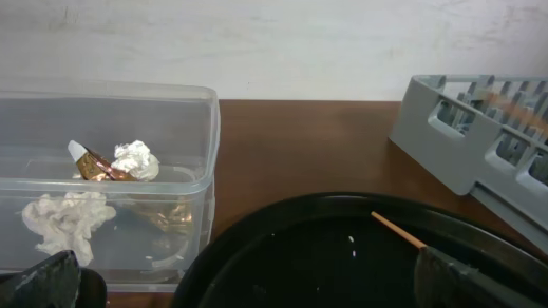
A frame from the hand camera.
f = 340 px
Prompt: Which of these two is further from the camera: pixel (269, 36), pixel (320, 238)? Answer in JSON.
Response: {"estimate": "pixel (269, 36)"}

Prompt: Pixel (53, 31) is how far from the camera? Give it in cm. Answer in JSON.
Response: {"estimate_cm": 49.7}

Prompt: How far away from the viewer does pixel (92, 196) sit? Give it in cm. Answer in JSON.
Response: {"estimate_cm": 21.9}

